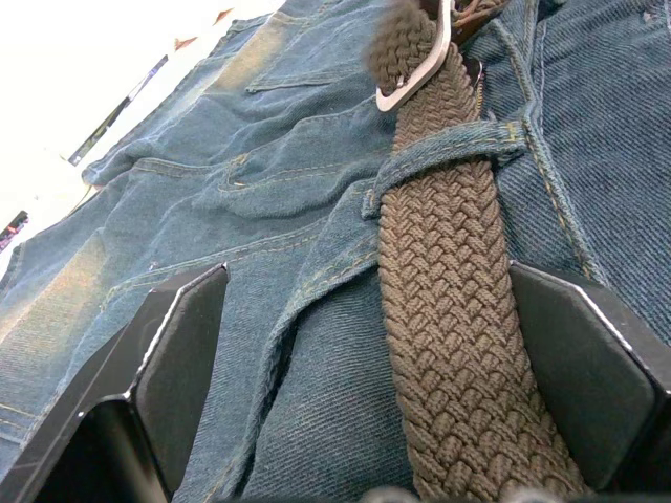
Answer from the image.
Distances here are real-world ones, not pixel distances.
Next, the distance between pixel (519, 368) and pixel (579, 31). Use a full sentence. The estimated distance from pixel (579, 31) to pixel (519, 368) is 12.5 centimetres.
Estimate the extra distance from the camera to pixel (519, 24) compared with pixel (519, 368). Use a full sentence. The difference in camera distance, pixel (519, 24) minus pixel (519, 368), is 6.6 centimetres.
Work out whether pixel (286, 51) or pixel (189, 102) is the more distant one. Use a full sentence. Of pixel (286, 51) and pixel (189, 102), the one farther from the camera is pixel (189, 102).
Along the viewing direction, how far away is pixel (541, 42)? Use a full sentence. The camera is separated from pixel (541, 42) by 14.7 centimetres.
Pixel (579, 31) — depth? Use a full sentence. The z-distance from the camera to pixel (579, 31) is 13.9 centimetres.
Can you tell how far pixel (394, 45) is from the camera? Use a full sentence. The z-distance from the camera to pixel (394, 45) is 14.6 centimetres.
In the actual world, pixel (541, 42) is how far from pixel (519, 24)? Use a full sentence. The direct distance between pixel (541, 42) and pixel (519, 24) works out to 1.0 centimetres.
